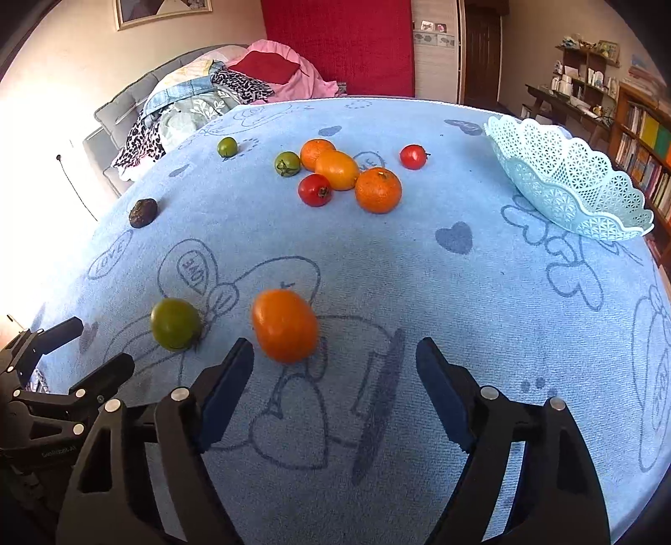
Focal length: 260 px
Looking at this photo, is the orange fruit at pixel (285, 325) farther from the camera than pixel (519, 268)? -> No
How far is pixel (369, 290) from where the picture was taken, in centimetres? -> About 16.3 cm.
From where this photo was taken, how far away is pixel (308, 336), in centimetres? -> Around 12.4 cm.
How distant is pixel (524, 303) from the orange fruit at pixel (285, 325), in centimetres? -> Roughly 15.4 cm.
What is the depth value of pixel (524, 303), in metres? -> Around 0.139 m.
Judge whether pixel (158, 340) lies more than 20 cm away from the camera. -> No
